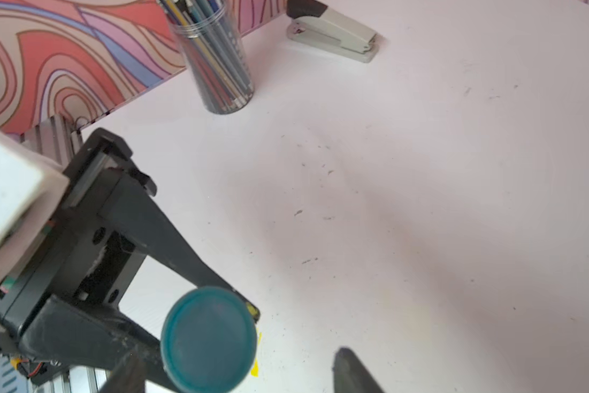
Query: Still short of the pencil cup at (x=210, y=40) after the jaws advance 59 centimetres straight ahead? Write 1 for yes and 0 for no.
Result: 0
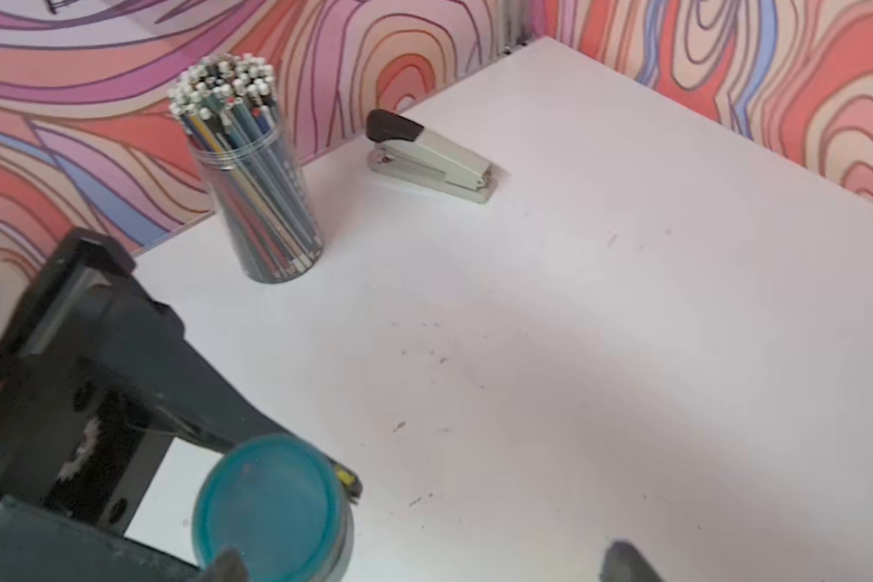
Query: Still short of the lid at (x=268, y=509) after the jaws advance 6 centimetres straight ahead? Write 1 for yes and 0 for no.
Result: 0
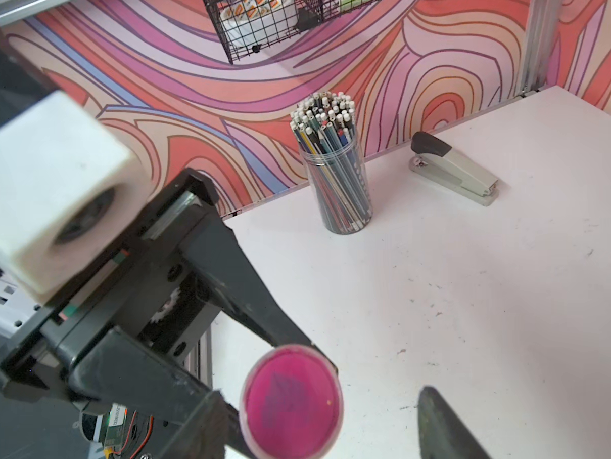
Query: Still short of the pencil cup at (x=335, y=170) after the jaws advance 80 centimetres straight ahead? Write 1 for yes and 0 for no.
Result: 0
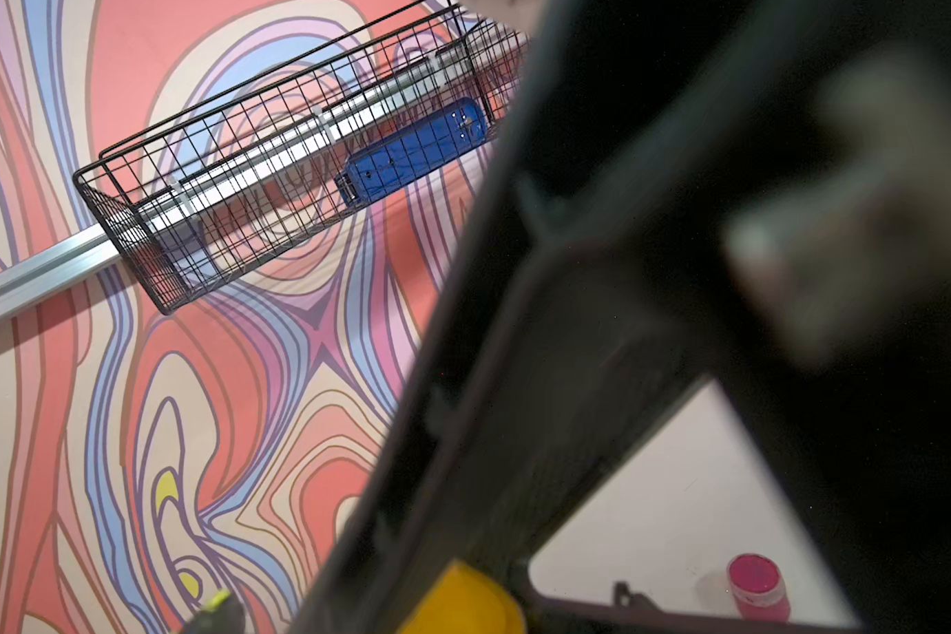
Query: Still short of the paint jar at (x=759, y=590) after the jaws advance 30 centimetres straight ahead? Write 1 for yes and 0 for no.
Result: 0
